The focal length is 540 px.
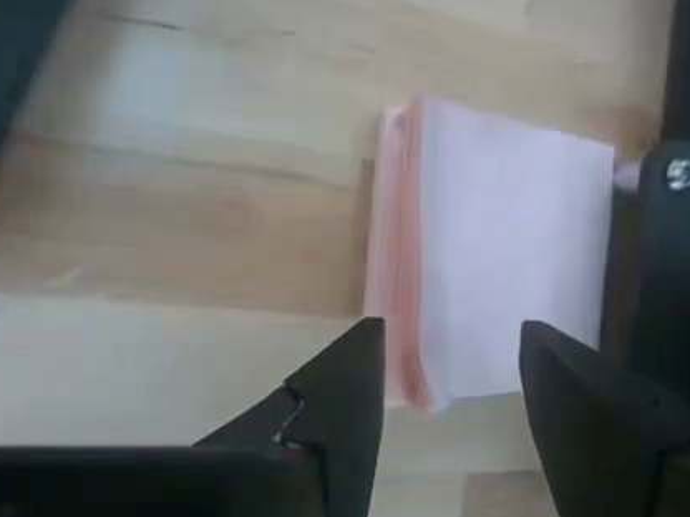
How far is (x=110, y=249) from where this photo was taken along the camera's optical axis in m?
0.135

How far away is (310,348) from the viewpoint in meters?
0.148

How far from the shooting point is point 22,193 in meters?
0.130

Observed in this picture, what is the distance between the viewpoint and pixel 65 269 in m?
0.133

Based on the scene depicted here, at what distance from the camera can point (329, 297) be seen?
148mm

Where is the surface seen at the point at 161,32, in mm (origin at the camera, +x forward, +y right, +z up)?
(134, -44, 55)

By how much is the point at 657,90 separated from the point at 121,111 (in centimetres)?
16.5

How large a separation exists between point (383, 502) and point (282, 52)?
128mm

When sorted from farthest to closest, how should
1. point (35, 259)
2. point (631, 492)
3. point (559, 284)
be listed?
point (559, 284)
point (35, 259)
point (631, 492)

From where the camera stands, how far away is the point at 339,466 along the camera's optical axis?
2.57 inches

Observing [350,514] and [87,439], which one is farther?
[87,439]

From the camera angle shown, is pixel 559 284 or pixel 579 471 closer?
pixel 579 471

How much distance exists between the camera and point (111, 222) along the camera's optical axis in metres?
0.135

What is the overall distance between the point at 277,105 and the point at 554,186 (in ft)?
0.263

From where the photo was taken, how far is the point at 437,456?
0.522 ft

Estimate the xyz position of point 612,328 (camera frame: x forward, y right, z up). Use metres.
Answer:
(0.156, 0.081, -0.021)

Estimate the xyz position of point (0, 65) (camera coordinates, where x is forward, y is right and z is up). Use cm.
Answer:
(12.5, -7.5, 4.2)

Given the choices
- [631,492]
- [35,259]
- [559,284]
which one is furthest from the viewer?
[559,284]

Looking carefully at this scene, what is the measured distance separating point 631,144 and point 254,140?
121mm

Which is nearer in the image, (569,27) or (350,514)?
(350,514)

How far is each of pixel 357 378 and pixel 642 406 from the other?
0.038m

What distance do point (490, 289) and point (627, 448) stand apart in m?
0.080

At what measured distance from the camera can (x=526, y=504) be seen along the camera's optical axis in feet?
0.550
